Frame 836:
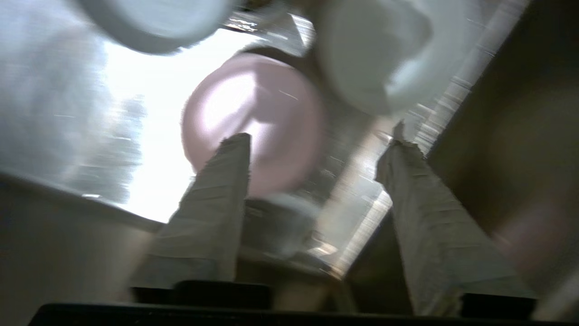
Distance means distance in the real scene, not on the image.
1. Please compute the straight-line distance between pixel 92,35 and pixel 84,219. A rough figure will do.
Just about 0.17 metres.
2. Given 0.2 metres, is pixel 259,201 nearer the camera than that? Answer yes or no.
No
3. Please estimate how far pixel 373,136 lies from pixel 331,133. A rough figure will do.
I'd say 0.05 metres.
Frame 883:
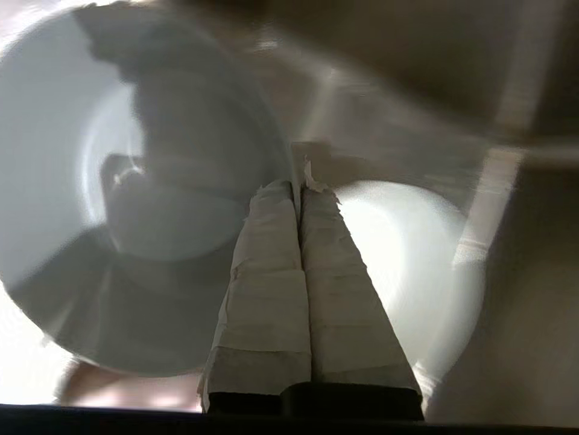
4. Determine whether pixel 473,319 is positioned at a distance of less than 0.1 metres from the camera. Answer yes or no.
No
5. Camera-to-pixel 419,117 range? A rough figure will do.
Looks like 0.27 metres.
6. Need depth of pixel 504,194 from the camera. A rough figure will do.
Its depth is about 0.27 metres.
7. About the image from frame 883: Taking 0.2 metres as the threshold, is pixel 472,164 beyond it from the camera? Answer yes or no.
Yes
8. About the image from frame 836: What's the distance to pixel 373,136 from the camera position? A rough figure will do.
It's roughly 0.33 metres from the lens.
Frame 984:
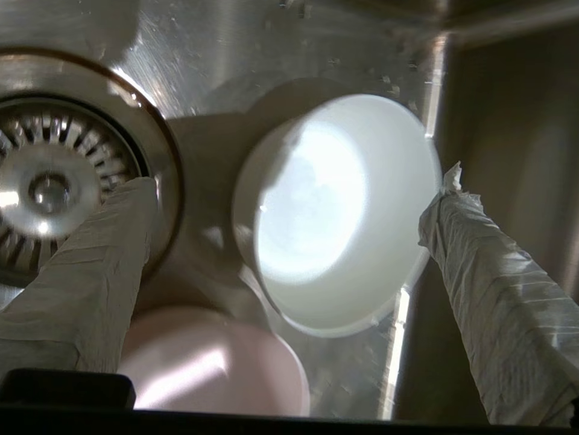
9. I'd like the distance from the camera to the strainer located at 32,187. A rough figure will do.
0.16 metres, roughly.
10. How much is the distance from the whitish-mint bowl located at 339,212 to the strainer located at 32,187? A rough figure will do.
I get 0.17 metres.
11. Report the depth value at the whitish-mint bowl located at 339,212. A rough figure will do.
About 0.26 metres from the camera.
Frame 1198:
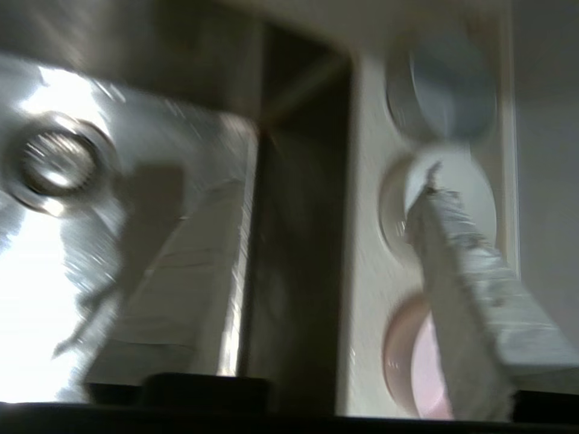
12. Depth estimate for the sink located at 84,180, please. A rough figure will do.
0.47 metres.
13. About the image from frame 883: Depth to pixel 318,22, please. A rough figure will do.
About 0.22 metres from the camera.
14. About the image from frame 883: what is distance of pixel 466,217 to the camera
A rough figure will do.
It's about 0.29 metres away.
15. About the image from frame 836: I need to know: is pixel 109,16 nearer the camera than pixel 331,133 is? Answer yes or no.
Yes
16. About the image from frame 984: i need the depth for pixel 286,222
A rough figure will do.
Somewhere near 0.24 metres.
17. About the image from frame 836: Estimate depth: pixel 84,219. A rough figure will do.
Roughly 0.28 metres.
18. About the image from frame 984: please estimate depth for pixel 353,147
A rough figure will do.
About 0.25 metres.
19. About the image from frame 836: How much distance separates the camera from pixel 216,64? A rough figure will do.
Estimated at 0.27 metres.
